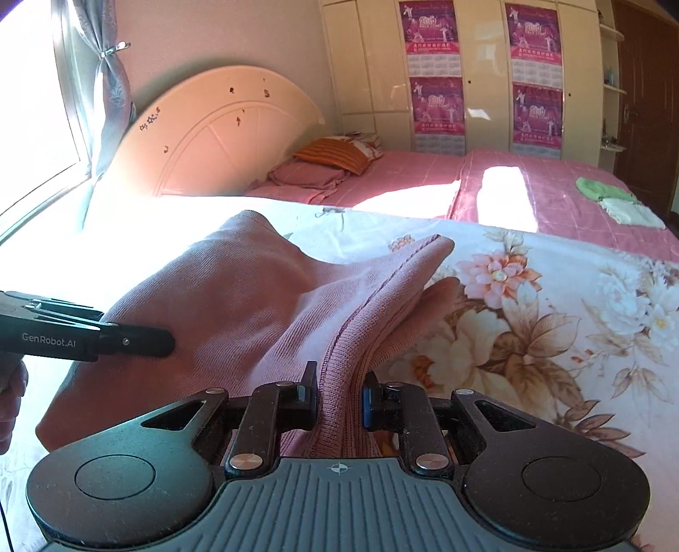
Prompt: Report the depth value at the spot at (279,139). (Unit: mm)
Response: 1577

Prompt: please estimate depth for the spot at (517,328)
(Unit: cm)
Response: 24.1

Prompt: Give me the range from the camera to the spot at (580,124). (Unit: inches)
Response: 59.2

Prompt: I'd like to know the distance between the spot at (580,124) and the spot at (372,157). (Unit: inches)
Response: 61.8

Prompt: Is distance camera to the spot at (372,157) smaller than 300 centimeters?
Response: Yes

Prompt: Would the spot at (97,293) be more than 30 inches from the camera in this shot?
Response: No

